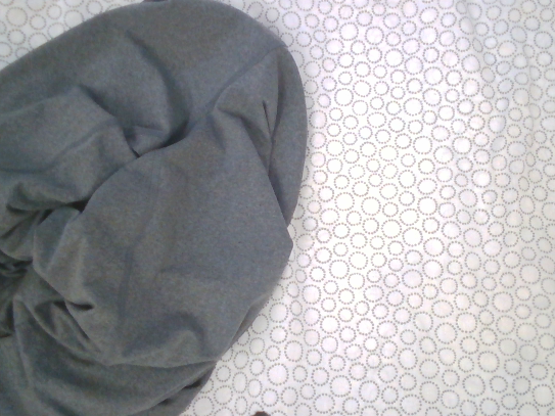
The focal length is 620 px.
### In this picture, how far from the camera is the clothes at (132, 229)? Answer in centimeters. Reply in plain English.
Estimated at 41.3 cm.

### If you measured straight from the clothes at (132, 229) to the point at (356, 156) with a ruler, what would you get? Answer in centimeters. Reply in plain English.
Around 17.3 cm, point to point.

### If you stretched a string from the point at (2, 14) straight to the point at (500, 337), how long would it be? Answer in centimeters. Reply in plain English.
They're about 44.8 cm apart.

